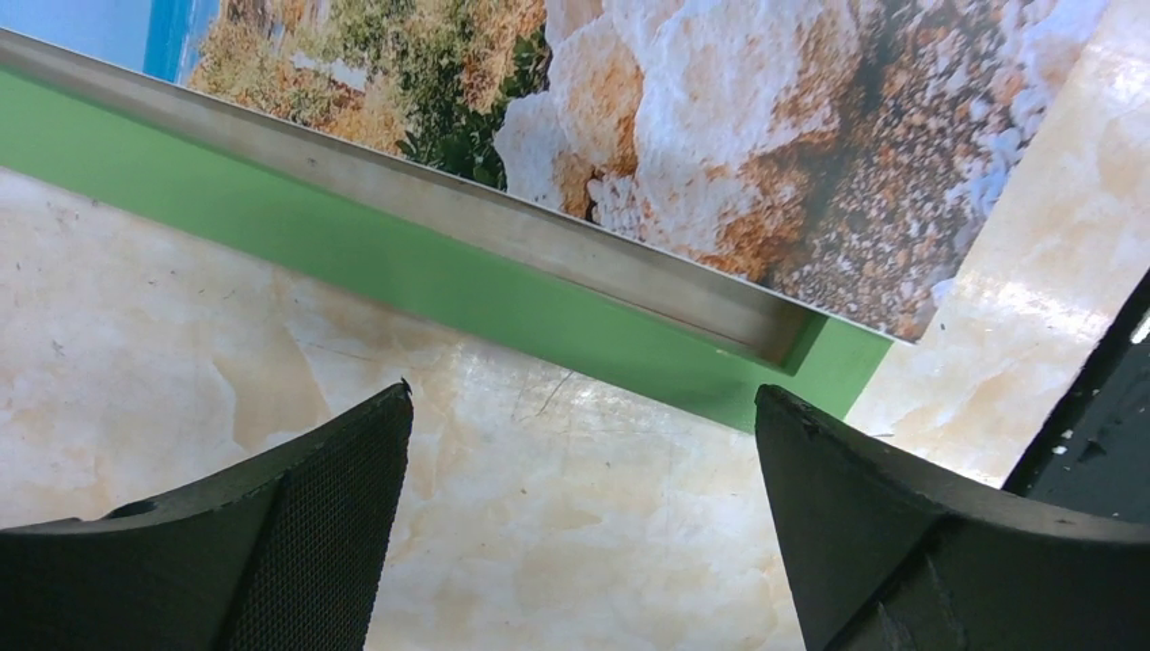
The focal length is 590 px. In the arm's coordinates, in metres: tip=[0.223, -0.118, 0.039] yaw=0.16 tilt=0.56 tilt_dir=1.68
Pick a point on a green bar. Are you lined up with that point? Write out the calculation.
Green bar: pixel (73, 143)
Spot straight below the gripper: (582, 376)
Error right in the picture ≈ -0.126 m
Error up in the picture ≈ 0.062 m
Picture right, in the arm's axes = (cos(yaw), sin(yaw)) = (cos(0.16), sin(0.16)) = (0.987, 0.159)
Picture up, in the arm's axes = (-sin(yaw), cos(yaw)) = (-0.159, 0.987)
Move = error right × picture right + error up × picture up = -0.126 × (0.987, 0.159) + 0.062 × (-0.159, 0.987) = (-0.134, 0.041) m
Target = tip + move = (0.223, -0.118) + (-0.134, 0.041) = (0.089, -0.077) m
Distance to move = √((-0.134)² + 0.041²) = 0.140 m
Lined up (within 0.02 m)? 0.140 ≥ 0.02, so no
